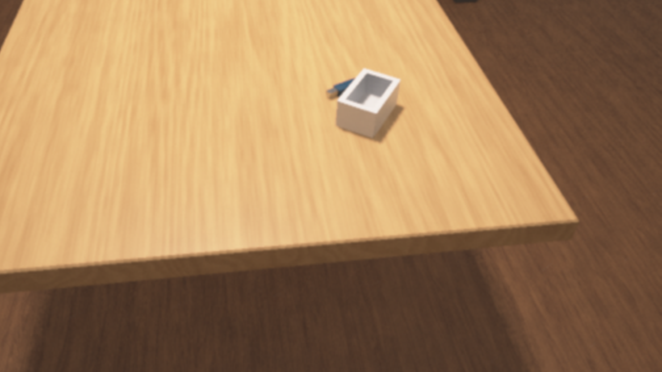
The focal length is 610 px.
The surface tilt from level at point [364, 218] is 0 degrees.
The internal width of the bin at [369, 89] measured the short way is 0.033 m.
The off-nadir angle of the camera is 46 degrees.
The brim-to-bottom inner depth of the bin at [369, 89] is 0.028 m.
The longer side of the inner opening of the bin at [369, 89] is 0.061 m.
